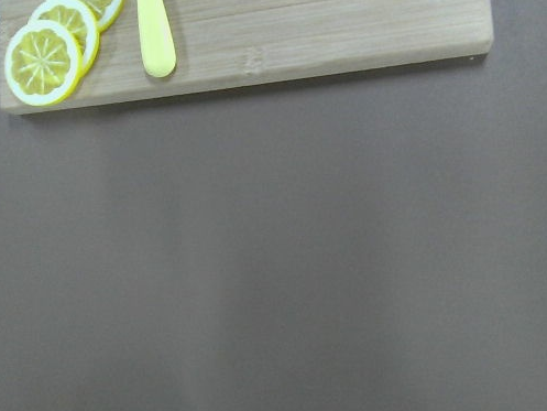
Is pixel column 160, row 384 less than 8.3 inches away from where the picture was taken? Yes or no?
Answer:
no
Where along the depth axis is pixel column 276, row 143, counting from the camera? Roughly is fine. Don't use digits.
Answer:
thirteen inches
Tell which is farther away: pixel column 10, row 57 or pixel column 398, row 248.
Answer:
pixel column 10, row 57
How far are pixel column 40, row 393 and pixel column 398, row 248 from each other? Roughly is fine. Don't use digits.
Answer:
ten inches
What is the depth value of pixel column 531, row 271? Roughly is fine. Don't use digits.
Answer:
eleven inches
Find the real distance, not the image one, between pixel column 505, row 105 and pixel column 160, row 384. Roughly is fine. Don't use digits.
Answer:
eleven inches
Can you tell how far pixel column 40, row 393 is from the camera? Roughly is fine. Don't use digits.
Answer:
fourteen inches
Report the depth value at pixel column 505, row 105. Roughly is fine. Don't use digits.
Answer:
twelve inches
